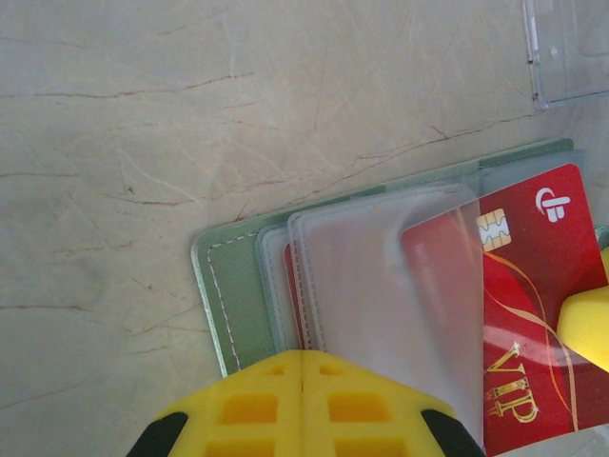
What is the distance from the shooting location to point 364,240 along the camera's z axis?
0.097 m

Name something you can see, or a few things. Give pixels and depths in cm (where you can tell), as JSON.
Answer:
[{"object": "clear sleeve", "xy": [381, 276]}, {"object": "red card", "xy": [533, 276], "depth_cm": 10.9}, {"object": "counter", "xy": [114, 143], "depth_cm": 7.7}, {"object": "card holder", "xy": [231, 295], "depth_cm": 9.2}]

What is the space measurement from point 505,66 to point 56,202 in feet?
0.490

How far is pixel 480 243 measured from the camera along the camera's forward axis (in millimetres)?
106

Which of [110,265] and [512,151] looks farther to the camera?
[512,151]

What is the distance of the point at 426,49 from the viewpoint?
0.116 meters

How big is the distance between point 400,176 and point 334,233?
3.5 cm

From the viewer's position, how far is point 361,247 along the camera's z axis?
3.83 inches

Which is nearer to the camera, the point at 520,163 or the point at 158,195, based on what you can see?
the point at 158,195

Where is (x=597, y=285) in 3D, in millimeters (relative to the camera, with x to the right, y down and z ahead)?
(90, 17, 111)

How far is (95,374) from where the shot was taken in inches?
3.12

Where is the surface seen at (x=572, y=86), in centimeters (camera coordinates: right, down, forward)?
(11.8, -6.2, 15.9)

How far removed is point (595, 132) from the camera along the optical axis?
6.83 inches

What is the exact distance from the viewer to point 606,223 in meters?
0.189

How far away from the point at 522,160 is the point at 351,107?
0.254 feet

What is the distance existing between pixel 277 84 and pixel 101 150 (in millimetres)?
44

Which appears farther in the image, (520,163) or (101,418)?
(520,163)

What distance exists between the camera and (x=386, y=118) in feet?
0.364
